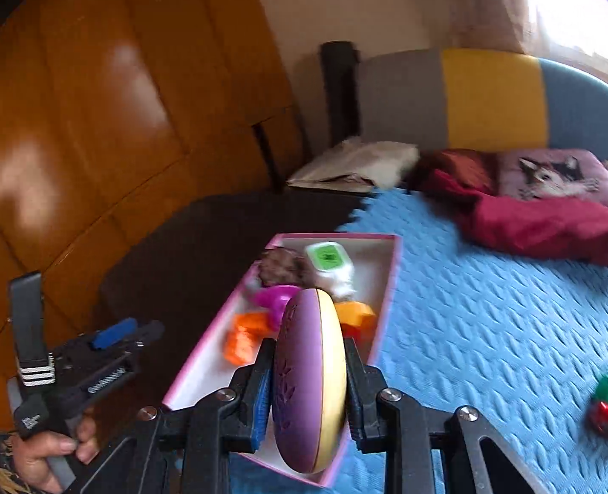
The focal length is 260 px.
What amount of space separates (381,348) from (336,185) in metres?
0.486

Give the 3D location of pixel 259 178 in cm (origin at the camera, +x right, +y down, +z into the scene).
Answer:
(-22.3, -34.8, 128.6)

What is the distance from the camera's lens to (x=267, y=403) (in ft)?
0.274

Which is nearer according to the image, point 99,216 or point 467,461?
point 467,461

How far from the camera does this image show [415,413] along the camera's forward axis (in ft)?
0.202

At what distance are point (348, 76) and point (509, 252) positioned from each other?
3.479 ft

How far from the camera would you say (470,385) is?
179 mm

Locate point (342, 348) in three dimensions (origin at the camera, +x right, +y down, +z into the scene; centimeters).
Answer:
(1.4, 3.7, 8.9)

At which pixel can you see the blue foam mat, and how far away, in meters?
(505,319), 0.216 meters

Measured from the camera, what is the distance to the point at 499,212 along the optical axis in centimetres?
30.8

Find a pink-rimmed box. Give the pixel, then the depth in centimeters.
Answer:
(387, 293), 25.8 centimeters

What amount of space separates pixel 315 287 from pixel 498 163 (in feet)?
2.527

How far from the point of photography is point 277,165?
1337mm

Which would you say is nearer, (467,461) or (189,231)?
(467,461)

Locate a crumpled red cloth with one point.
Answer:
[543,225]

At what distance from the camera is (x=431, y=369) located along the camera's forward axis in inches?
8.14

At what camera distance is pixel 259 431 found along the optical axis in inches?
2.64

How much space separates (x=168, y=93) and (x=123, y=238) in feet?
1.950

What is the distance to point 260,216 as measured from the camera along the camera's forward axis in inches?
24.07

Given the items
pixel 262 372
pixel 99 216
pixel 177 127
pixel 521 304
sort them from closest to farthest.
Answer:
1. pixel 262 372
2. pixel 521 304
3. pixel 99 216
4. pixel 177 127

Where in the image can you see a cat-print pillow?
(556, 174)
